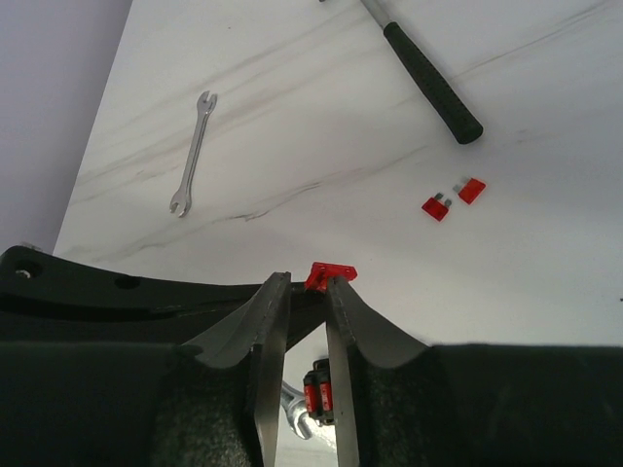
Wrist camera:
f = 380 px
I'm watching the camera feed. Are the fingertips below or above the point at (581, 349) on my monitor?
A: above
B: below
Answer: A: above
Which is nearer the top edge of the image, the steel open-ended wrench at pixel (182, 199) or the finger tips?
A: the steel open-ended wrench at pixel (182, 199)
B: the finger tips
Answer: A: the steel open-ended wrench at pixel (182, 199)
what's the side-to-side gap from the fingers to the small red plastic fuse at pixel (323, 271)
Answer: 0.009 m right
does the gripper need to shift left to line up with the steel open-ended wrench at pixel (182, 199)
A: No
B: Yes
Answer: B: Yes
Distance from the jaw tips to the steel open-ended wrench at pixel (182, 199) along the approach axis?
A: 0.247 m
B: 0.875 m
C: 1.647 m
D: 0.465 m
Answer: A: 0.247 m
